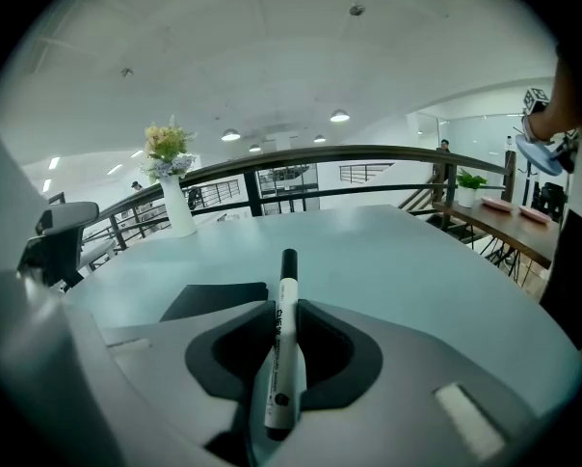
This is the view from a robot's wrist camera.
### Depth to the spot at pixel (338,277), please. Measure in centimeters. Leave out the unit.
22.2

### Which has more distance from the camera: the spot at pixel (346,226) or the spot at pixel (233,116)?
spot at pixel (233,116)

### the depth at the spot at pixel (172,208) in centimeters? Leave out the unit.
45.9

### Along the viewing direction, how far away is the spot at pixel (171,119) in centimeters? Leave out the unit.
34.3

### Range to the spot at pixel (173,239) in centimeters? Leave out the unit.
48.2

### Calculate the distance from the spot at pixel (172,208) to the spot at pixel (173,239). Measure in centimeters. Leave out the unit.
12.2

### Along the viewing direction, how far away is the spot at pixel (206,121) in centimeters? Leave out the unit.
330.0

